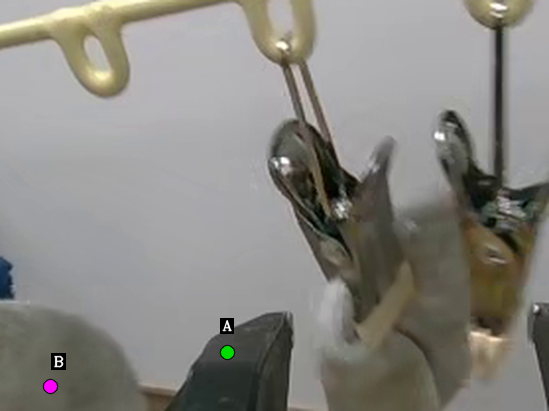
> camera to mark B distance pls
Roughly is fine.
The range from the camera to mark B is 201 millimetres.
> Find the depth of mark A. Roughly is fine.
Seen from the camera, mark A lies at a depth of 88 millimetres.
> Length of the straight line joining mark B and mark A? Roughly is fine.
Measured in 3D, the distance from mark B to mark A is 127 millimetres.
